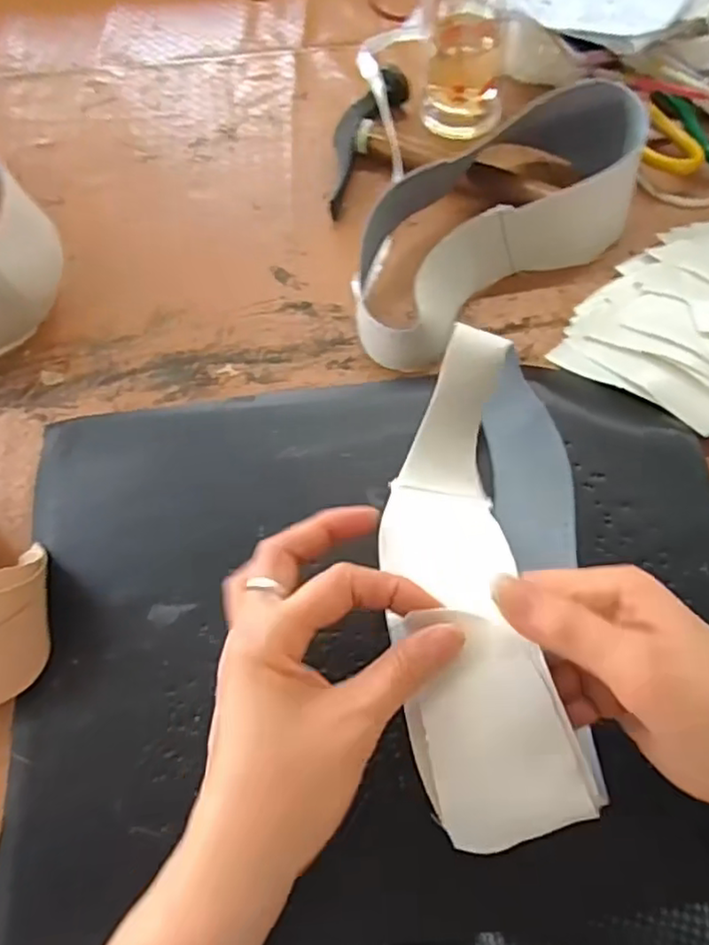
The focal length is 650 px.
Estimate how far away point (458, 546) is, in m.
0.288
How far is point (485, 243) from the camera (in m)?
0.458
